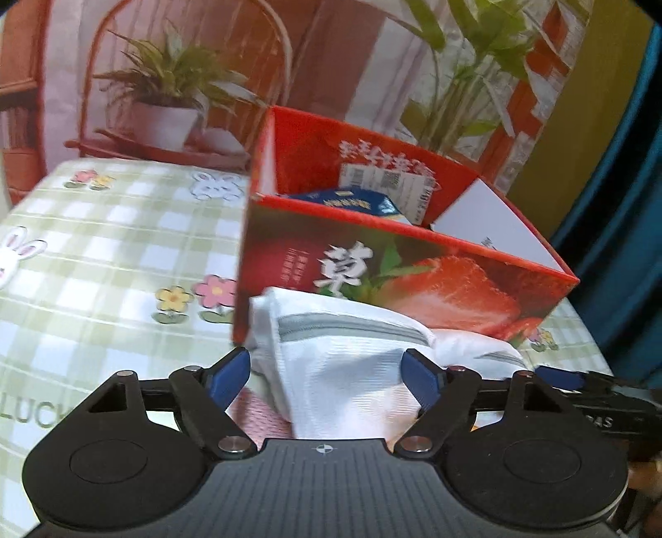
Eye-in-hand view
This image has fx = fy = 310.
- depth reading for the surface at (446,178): 38.4 cm
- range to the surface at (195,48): 36.9 cm
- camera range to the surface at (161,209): 31.1 cm
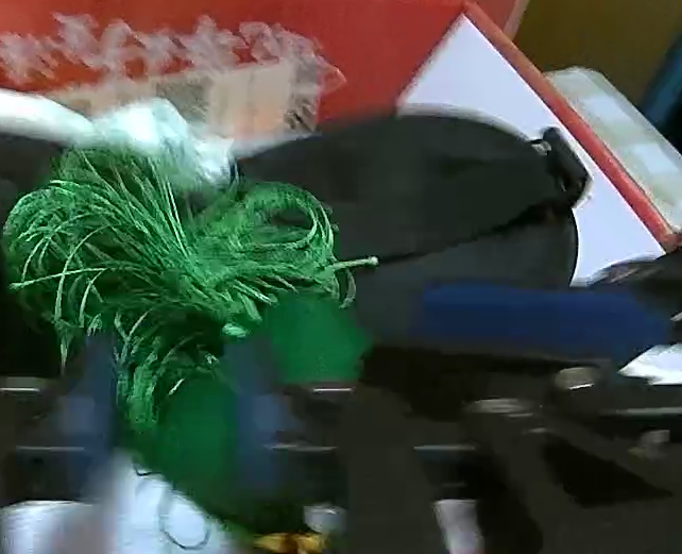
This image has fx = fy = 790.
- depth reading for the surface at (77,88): 27.8 cm
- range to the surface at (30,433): 9.0 cm
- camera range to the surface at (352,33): 32.5 cm
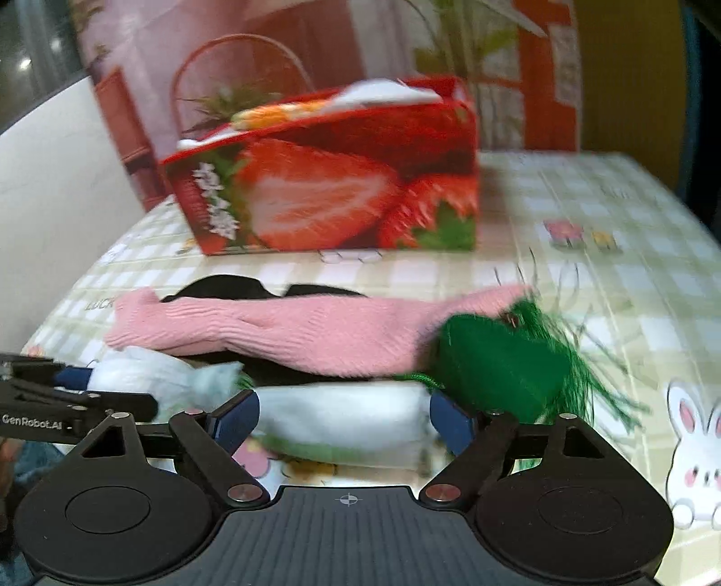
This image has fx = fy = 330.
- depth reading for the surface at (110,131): 75.2 cm
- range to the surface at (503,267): 24.9 cm
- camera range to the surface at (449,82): 34.1 cm
